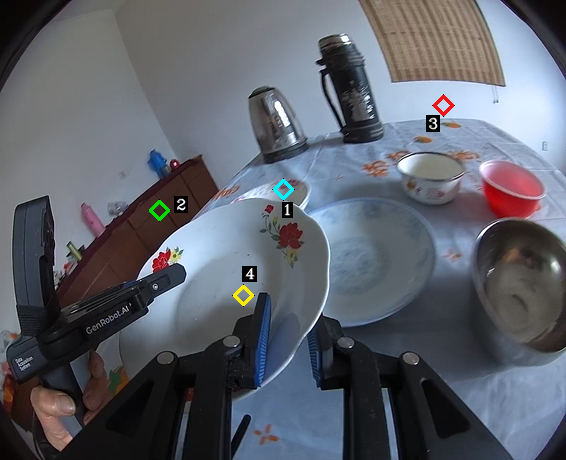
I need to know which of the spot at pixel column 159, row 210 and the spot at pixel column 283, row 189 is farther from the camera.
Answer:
The spot at pixel column 159, row 210
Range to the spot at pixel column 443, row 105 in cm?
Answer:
116.2 cm
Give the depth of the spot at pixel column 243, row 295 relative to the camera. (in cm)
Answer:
15.9 cm
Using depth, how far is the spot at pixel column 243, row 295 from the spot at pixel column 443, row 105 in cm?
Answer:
205.3 cm
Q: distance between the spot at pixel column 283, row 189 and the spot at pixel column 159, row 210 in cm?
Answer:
189.3 cm
